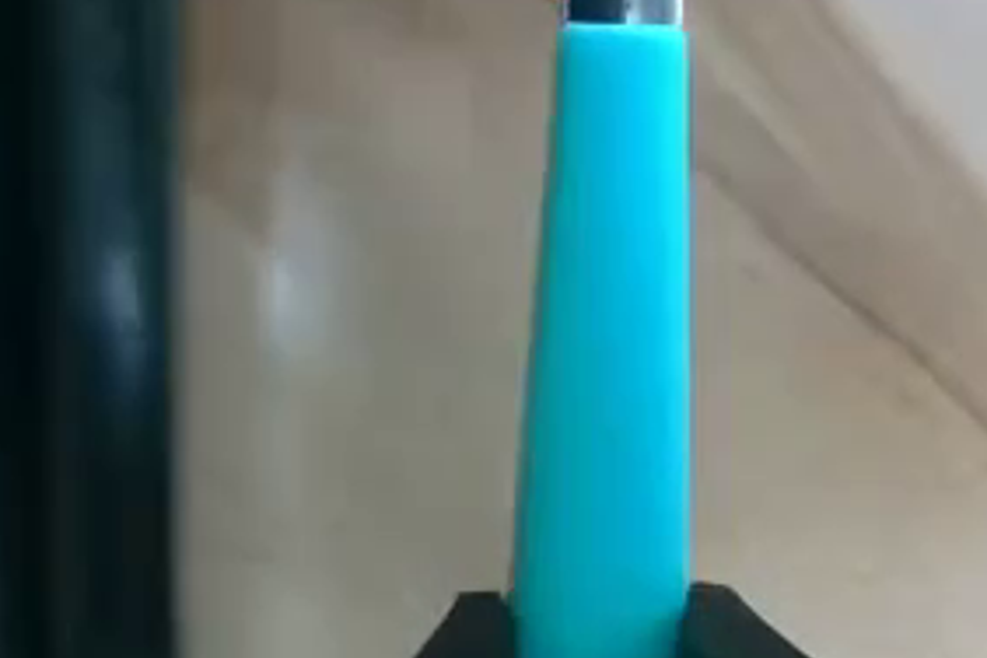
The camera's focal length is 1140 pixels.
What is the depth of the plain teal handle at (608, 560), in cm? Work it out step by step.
Actual span ~ 1.4 cm
Endpoints: (516, 559), (687, 561)
Span in the image = sqrt((687 - 516)**2 + (561 - 559)**2) = 171 px
Depth = focal length * actual span / span in the image = 1140 * 1.4 / 171 = 9.3 cm
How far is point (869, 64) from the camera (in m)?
0.114
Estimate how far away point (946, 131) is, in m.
0.116
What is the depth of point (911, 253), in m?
0.120
